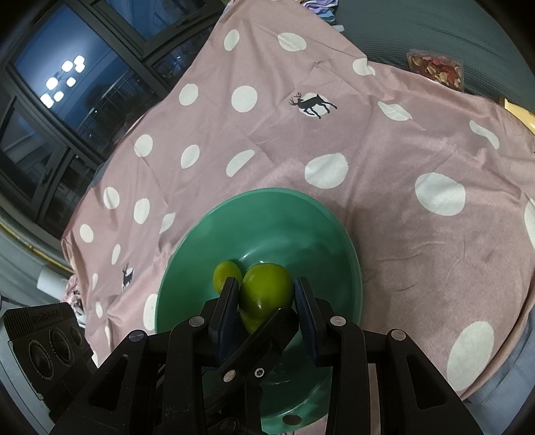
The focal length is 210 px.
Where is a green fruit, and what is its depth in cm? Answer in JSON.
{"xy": [225, 269], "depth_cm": 22.8}
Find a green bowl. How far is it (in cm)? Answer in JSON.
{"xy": [283, 227], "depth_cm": 21.8}
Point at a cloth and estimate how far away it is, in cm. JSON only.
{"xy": [424, 169], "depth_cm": 19.6}
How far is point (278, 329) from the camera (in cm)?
9.2
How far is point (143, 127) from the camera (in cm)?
47.4
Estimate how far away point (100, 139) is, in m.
0.841
